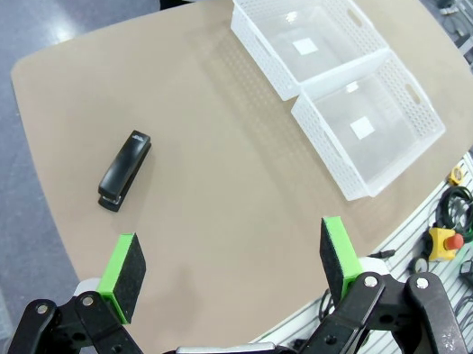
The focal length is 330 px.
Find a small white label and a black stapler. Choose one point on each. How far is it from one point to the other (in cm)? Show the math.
Small white label: at (361, 126), depth ≈ 59.2 cm
Black stapler: at (117, 180), depth ≈ 42.3 cm
Offset across the image ≈ 43.8 cm
Depth offset = 59.2 - 42.3 = 16.9 cm
Distance = √(offset across the image² + depth offset²) = √(43.8² + 16.9²) = 46.9 cm
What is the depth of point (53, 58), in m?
0.548
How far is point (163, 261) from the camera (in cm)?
44.4
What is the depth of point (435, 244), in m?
0.610
